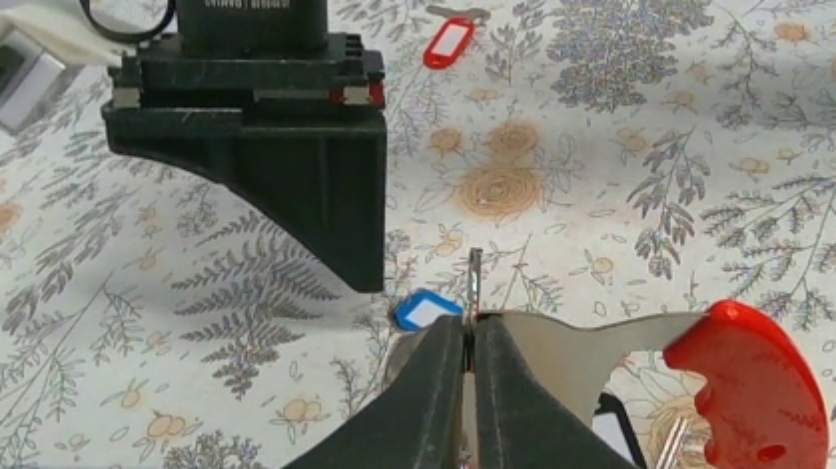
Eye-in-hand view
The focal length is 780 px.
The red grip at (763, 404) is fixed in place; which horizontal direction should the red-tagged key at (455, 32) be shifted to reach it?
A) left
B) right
B
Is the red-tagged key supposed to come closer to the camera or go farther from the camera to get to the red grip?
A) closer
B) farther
A
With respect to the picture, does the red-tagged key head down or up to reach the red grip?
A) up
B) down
B
